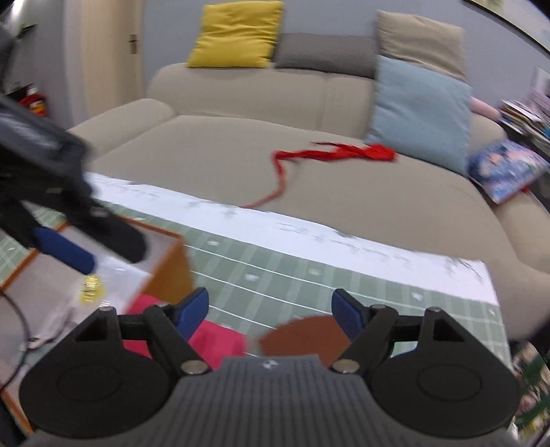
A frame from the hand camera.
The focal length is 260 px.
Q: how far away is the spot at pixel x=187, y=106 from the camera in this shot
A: Somewhere near 113.2 centimeters.
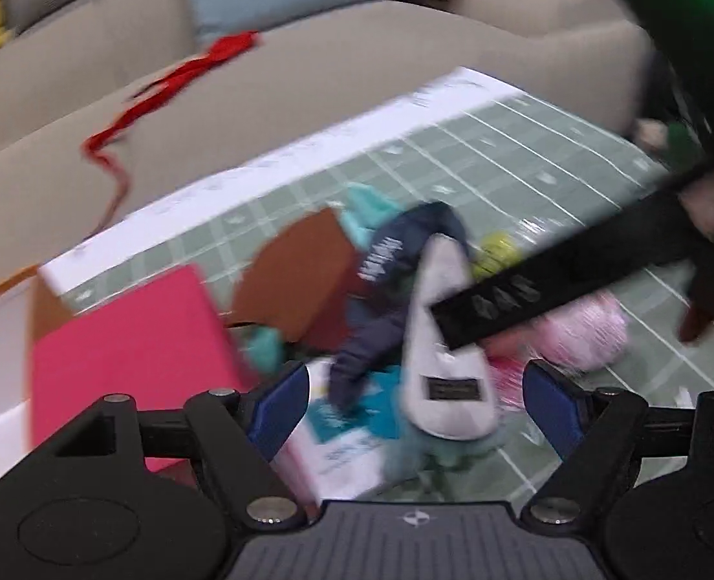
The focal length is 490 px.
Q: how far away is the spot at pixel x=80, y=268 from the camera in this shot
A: Somewhere near 47.9 centimeters.
